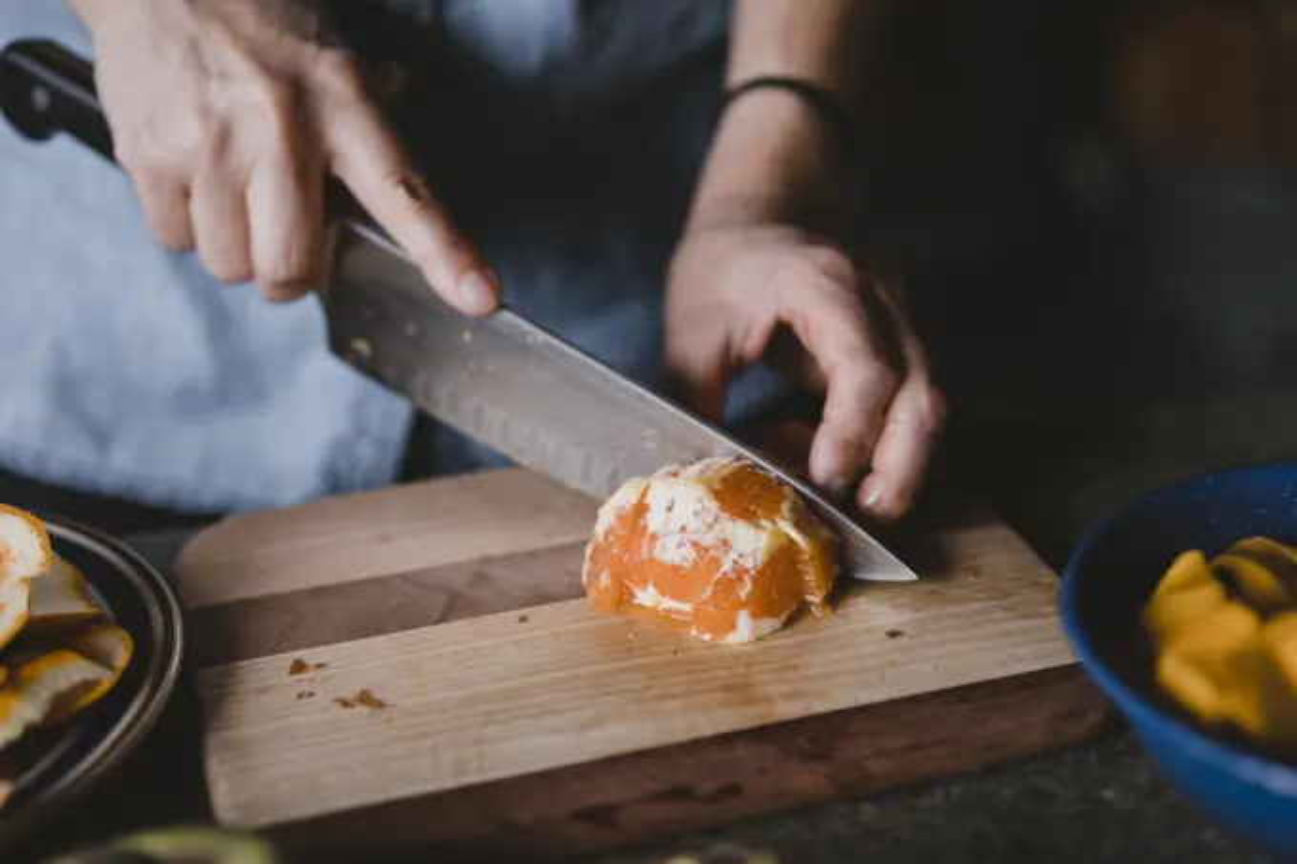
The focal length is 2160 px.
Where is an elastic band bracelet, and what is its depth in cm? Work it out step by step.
Position in the image: (809, 98)
Edges: (735, 84), (863, 136)
Apparent span = sqrt((863 - 735)^2 + (136 - 84)^2) = 138 px
True span: about 4.8 cm
Depth = focal length * true span / apparent span = 2160 * 4.8 / 138 = 75.1 cm
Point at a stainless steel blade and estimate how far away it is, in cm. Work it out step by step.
Position in the image: (531, 390)
Edges: (330, 292), (914, 578)
Apparent span = sqrt((914 - 330)^2 + (578 - 292)^2) = 650 px
True span: about 20.0 cm
Depth = focal length * true span / apparent span = 2160 * 20.0 / 650 = 66.5 cm
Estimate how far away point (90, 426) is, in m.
0.741
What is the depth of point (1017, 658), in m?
0.604
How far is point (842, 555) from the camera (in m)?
0.633
